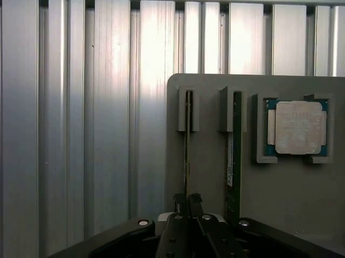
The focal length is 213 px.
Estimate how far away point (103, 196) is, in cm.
18.7
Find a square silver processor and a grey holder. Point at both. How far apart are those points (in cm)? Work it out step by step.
Square silver processor: pixel (298, 128), depth ~ 17.0 cm
Grey holder: pixel (210, 177), depth ~ 18.2 cm
Gap in the image plane ~ 8.1 cm
Depth gap = 18.2 - 17.0 = 1.2 cm
Distance = sqrt(gap in the image plane**2 + depth gap**2) = sqrt(8.1**2 + 1.2**2) = 8.2 cm
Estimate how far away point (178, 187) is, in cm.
18.4
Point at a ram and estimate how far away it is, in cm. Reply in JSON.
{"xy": [187, 139], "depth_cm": 16.2}
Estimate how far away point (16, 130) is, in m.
0.185
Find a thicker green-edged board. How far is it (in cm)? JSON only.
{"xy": [236, 150], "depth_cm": 16.1}
